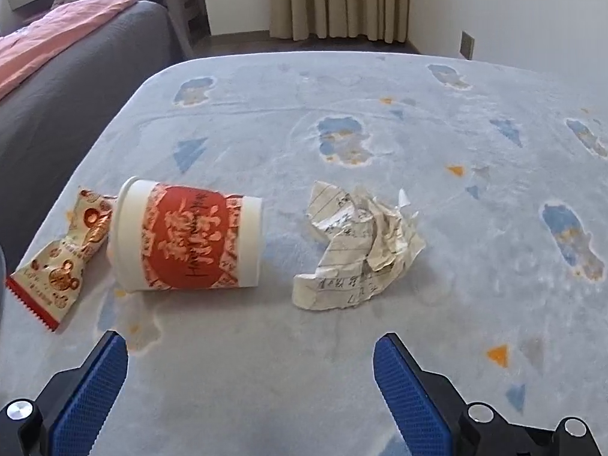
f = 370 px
Question: Sweeping across the picture rightward, which of the paper cup or the snack wrapper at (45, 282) gets touched last?
Answer: The paper cup.

Question: If the snack wrapper were moved halfway toward the paper cup, would it then be right of the paper cup in the camera's view?
Answer: No.

